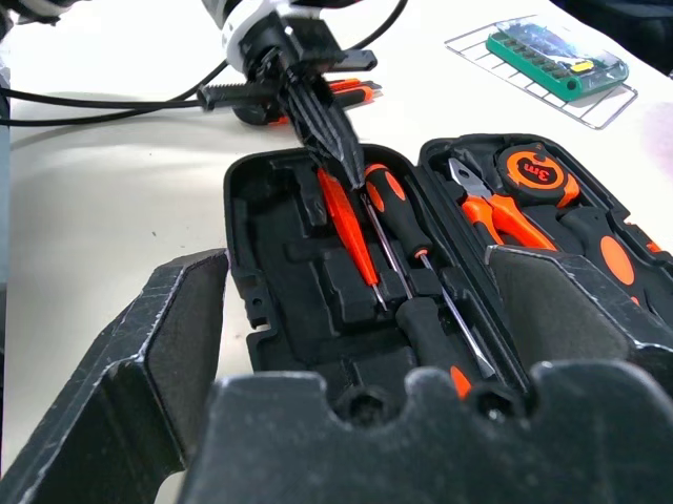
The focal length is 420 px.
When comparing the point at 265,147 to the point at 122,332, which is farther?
the point at 265,147

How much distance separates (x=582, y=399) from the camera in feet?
0.156

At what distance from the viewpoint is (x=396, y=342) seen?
0.730 ft

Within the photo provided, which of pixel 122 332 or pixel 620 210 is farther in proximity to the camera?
pixel 620 210

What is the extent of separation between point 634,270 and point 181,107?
1.174 feet

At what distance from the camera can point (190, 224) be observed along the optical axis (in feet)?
0.893

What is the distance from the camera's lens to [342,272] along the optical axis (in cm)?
24.2

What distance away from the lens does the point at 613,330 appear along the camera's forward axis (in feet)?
0.200

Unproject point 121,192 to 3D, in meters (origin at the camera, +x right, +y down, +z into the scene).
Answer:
(-0.145, -0.039, 0.281)

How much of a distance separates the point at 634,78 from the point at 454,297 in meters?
0.451

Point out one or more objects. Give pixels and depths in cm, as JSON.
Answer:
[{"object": "thin orange screwdriver", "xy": [345, 226], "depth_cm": 25.9}]

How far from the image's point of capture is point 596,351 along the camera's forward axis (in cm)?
6.4

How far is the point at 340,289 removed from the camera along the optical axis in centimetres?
23.4

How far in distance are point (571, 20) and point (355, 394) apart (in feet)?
2.186

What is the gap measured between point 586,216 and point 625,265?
0.139ft

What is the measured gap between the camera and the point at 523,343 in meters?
0.086

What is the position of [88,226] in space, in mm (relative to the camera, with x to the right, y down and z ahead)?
(-155, -15, 260)

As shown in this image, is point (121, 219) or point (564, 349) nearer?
point (564, 349)
